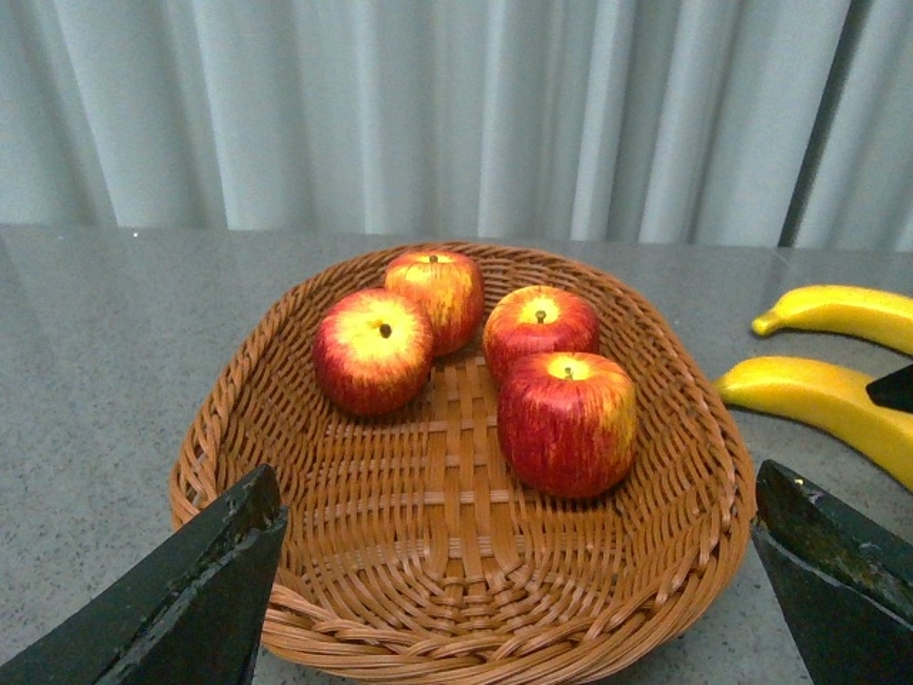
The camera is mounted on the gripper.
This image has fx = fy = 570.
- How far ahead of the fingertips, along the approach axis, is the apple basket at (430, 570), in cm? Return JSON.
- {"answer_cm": 8.9}
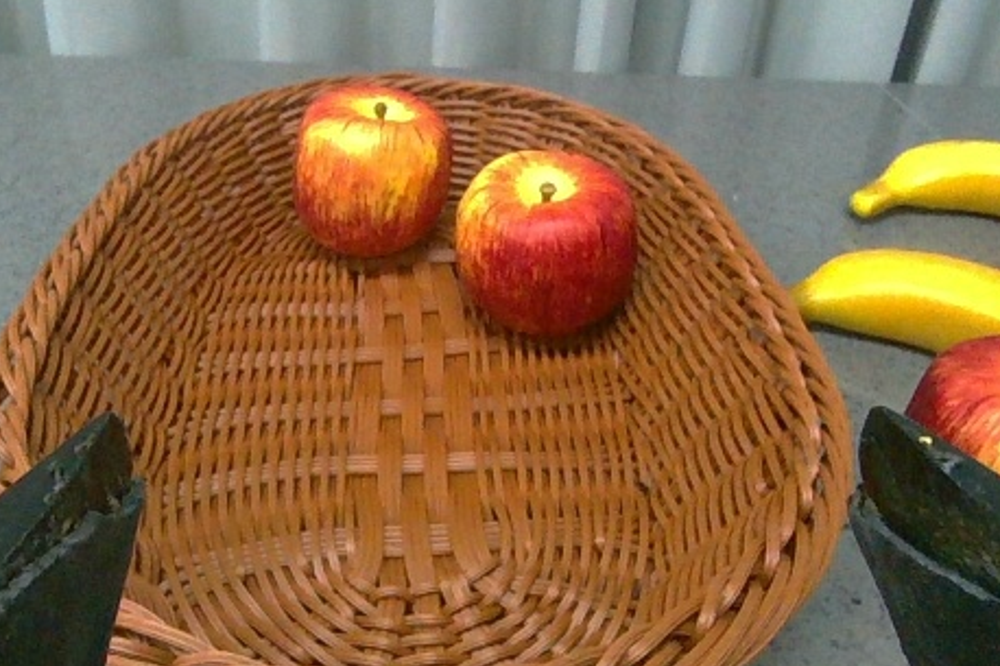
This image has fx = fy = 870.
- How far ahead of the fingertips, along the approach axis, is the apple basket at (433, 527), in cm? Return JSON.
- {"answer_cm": 10.7}
